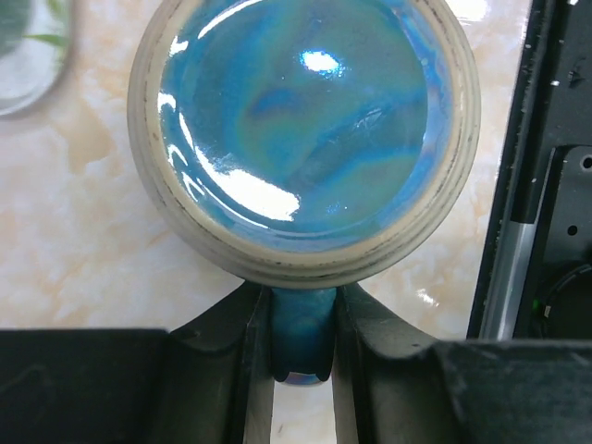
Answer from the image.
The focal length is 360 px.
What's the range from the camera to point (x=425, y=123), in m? 0.089 metres
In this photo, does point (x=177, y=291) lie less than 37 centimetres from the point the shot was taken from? Yes
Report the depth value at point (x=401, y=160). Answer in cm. 8.8 centimetres
